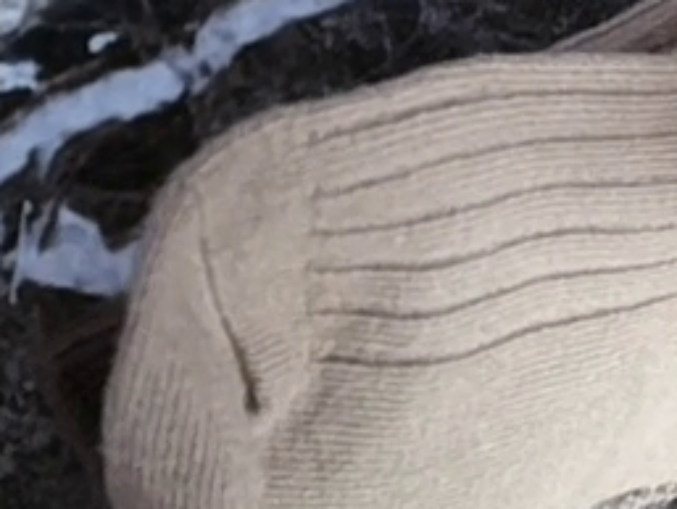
which of the spot at pixel 159,3 and the spot at pixel 546,309 does the camera see from farther away
spot at pixel 546,309
Kindly provide the distance between the spot at pixel 159,3 and the spot at pixel 546,309. Answer in m. Number only.
0.066
Say whether the spot at pixel 412,51 is located less than 0.2 m from the camera that shot this.
yes
The spot at pixel 122,201 from the spot at pixel 367,11, distance in m? Number only.
0.038
what is distance of the spot at pixel 367,11 to the camera
Answer in m. Number only.
0.108
